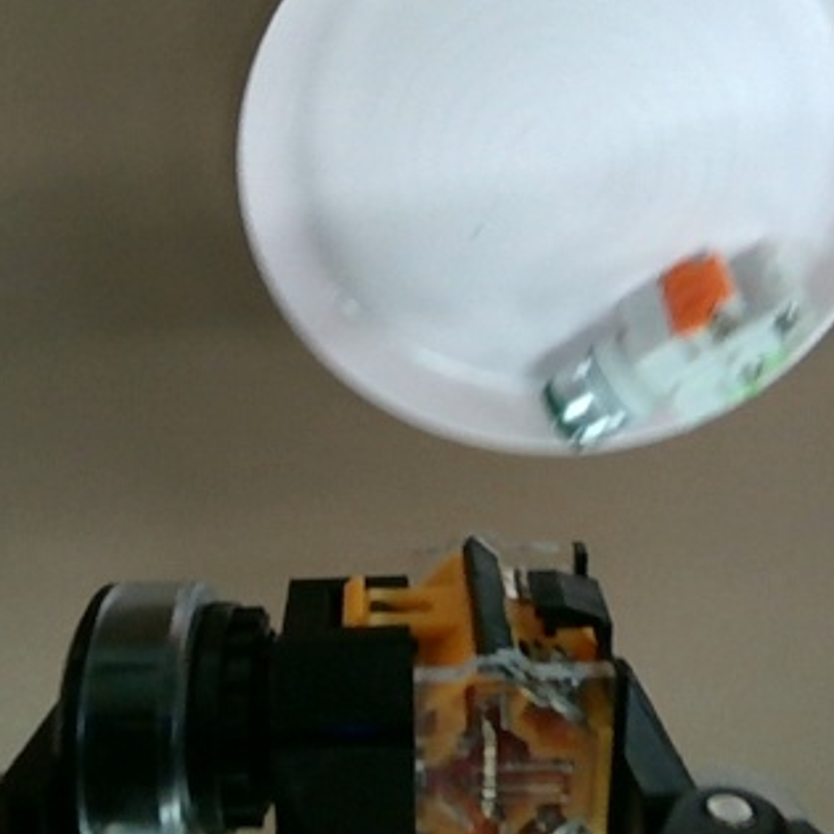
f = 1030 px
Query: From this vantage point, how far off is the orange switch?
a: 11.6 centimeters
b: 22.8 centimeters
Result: a: 11.6 centimeters
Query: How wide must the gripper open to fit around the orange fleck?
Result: 2.0 centimeters
